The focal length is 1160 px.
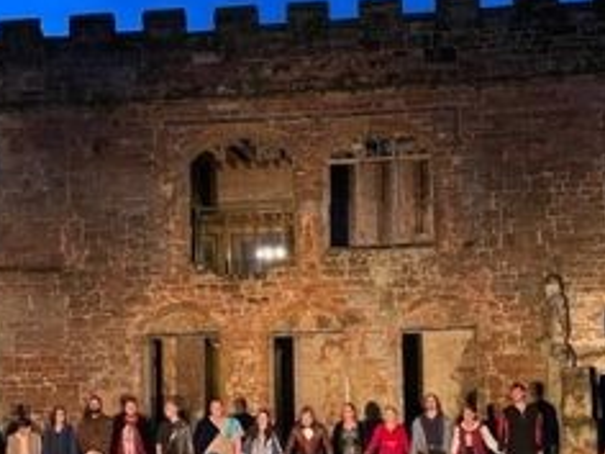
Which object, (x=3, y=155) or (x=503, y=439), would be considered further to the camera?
(x=3, y=155)

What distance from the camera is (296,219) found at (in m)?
17.0

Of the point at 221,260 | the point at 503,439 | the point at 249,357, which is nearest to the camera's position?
the point at 503,439

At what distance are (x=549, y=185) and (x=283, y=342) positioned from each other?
15.5ft

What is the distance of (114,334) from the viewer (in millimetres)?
17172

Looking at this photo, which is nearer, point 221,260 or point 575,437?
point 575,437

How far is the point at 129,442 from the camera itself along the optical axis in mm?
13279

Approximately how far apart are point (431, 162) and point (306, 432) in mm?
5620

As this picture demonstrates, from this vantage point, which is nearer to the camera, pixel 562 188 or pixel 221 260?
pixel 562 188

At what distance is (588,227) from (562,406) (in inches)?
101

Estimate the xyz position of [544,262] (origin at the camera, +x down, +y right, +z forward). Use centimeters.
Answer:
(51, 340, 1636)

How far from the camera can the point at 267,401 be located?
1668 cm

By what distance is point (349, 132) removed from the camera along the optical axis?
17.0m

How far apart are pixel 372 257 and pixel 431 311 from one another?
1158 millimetres

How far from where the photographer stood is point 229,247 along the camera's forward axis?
21.9 meters

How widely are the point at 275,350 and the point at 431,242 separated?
9.17 ft

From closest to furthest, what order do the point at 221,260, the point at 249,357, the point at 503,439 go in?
the point at 503,439, the point at 249,357, the point at 221,260

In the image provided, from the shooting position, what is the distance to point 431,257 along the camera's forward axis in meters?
16.6

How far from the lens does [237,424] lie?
1366 centimetres

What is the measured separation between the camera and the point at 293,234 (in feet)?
56.1

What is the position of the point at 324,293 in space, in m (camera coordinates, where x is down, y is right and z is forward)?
(0.97, 0.32, 16.83)

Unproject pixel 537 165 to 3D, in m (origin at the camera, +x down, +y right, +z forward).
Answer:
(-0.86, 3.30, 16.51)

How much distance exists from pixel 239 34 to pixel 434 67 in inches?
115
